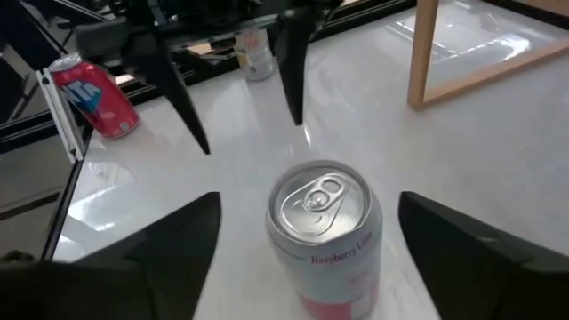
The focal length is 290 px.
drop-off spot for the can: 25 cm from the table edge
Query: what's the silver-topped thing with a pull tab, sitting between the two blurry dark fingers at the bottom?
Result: it's a drink can.
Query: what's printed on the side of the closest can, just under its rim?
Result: red lettering starting with "raspberry"
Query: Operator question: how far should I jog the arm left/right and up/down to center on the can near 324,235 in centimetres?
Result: 0.9 centimetres right / 2.5 centimetres down
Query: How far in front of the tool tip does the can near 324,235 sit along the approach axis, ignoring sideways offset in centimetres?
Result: 1.9 centimetres
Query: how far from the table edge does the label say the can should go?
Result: the label says it should go 25 cm from the table edge.
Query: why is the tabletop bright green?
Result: the tabletop isn't green, it's a shiny white or pale grey.
